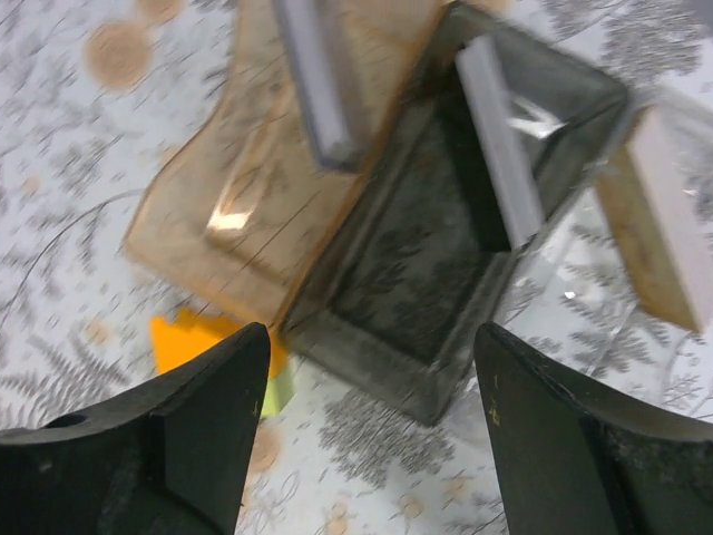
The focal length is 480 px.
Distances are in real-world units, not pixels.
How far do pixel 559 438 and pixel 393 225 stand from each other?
191 millimetres

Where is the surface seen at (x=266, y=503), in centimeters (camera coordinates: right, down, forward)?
(-5.4, 14.2, 29.0)

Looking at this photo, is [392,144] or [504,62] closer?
[504,62]

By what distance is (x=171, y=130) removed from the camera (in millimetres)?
278

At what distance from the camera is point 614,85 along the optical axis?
0.18 meters

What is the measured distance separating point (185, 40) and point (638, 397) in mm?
316

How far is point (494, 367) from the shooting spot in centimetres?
12.3

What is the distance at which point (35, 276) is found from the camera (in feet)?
0.98

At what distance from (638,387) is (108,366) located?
0.31 meters

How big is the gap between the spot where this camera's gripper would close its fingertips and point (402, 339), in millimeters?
121

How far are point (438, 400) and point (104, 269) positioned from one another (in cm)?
21.2

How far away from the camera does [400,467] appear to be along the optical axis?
0.28 m

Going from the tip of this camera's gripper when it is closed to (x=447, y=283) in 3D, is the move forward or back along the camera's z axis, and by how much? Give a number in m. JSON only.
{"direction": "forward", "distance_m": 0.111}

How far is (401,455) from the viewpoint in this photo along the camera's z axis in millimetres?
274

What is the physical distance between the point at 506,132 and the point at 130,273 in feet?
0.74

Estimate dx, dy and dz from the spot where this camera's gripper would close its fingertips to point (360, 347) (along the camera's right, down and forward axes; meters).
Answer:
(-0.002, 0.022, 0.107)

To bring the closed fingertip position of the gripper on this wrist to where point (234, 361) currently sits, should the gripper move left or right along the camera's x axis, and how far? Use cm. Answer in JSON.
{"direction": "left", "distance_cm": 3.3}

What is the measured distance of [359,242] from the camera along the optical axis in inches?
10.44

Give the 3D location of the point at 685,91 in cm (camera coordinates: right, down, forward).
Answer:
(16.5, -8.8, 23.4)

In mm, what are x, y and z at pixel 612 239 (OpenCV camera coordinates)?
(133, -15, 246)

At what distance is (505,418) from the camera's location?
114 mm

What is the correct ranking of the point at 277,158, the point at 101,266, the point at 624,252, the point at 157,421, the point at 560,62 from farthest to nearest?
the point at 101,266
the point at 277,158
the point at 624,252
the point at 560,62
the point at 157,421

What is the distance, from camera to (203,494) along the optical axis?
0.306 feet

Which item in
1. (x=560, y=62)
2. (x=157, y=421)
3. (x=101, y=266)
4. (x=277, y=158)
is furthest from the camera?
(x=101, y=266)

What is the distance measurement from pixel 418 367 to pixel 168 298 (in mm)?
151

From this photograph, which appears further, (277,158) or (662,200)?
(277,158)
